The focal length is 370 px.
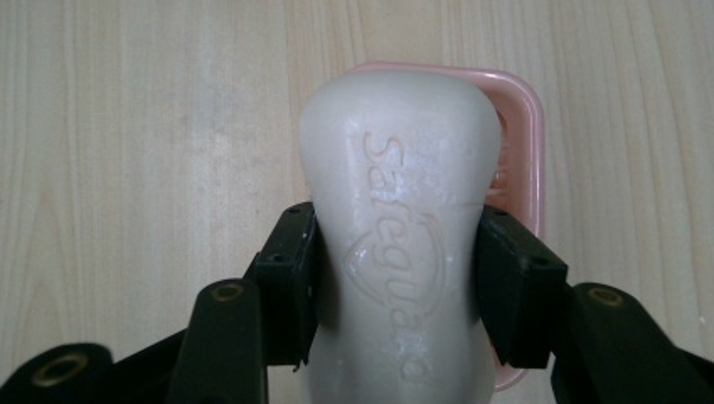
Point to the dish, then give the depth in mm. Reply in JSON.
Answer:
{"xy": [522, 152], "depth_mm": 142}

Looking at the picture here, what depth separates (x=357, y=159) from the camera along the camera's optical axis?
0.069 m

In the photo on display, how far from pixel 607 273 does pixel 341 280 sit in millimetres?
153

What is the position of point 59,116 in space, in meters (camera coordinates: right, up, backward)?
(-0.145, 0.042, -0.178)

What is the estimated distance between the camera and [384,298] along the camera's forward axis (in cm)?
6.8

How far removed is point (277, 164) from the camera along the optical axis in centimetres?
17.4

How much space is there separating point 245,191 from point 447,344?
12.9 cm

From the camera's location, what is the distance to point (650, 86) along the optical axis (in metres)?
0.175

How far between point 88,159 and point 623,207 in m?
0.255

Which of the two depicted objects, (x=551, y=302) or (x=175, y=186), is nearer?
(x=551, y=302)

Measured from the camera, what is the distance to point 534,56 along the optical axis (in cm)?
17.7

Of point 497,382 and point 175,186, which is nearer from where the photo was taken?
point 497,382

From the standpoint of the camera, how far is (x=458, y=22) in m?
0.179

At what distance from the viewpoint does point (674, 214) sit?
16.9 cm

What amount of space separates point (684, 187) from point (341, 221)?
18.5 centimetres

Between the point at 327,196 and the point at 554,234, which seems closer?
the point at 327,196

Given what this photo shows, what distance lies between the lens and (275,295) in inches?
2.60

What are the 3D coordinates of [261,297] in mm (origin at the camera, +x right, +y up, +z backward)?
(-17, -17, -66)
